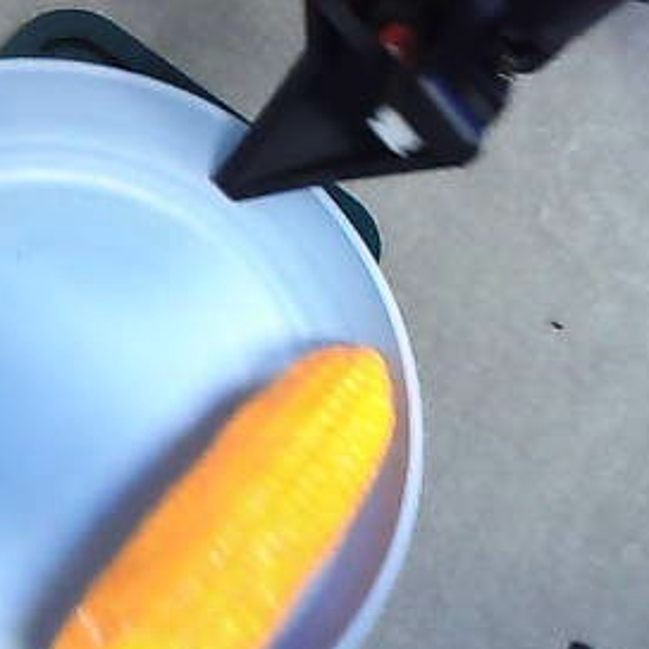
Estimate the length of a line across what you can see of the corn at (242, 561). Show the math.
Physical span ≈ 5.2 cm
Edges: (157, 501), (299, 601)
Apparent span = √((299 − 157)² + (601 − 501)²) = 174 px
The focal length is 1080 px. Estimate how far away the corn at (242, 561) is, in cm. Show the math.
Distance = focal length × physical span ÷ apparent span = 1080 × 5.2 ÷ 174 = 32.3 cm
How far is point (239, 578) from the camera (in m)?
0.307
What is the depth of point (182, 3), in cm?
44.6
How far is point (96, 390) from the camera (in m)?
0.347
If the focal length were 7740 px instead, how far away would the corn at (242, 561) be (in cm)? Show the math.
Distance = focal length × physical span ÷ apparent span = 7740 × 5.2 ÷ 174 = 231.3 cm
